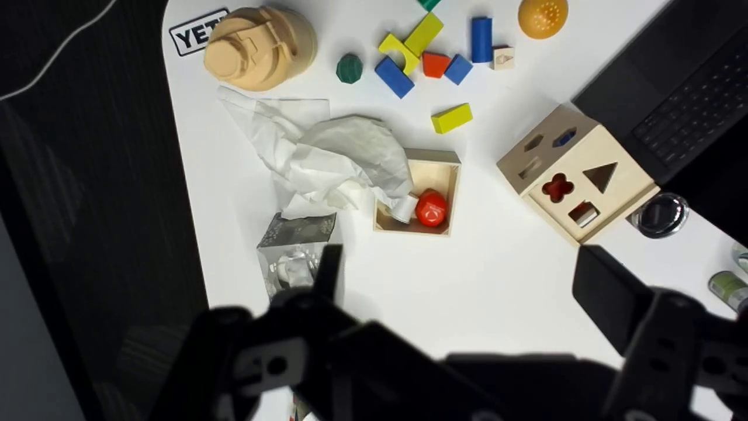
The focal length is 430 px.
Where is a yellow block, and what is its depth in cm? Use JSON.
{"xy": [453, 119], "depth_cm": 68.7}
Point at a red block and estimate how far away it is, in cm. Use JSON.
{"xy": [435, 65], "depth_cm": 63.5}
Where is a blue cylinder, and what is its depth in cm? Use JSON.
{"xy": [481, 40], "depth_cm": 62.5}
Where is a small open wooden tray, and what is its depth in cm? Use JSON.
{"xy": [414, 227], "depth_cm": 72.6}
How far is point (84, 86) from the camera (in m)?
1.43
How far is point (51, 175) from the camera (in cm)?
156.2
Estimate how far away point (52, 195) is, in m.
1.59
